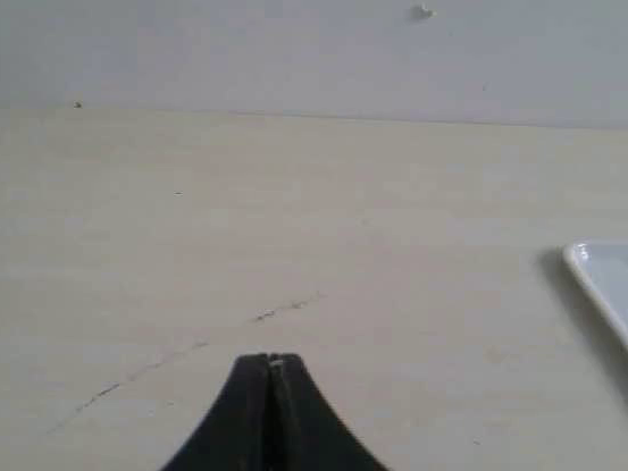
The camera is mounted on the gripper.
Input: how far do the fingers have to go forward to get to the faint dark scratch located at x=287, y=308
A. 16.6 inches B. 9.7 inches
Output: B
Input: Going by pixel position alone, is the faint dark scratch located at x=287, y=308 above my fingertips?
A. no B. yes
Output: B
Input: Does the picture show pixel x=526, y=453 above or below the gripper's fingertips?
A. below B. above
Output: A
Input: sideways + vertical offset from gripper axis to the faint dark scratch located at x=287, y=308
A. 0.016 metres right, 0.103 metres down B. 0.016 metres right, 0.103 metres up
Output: A
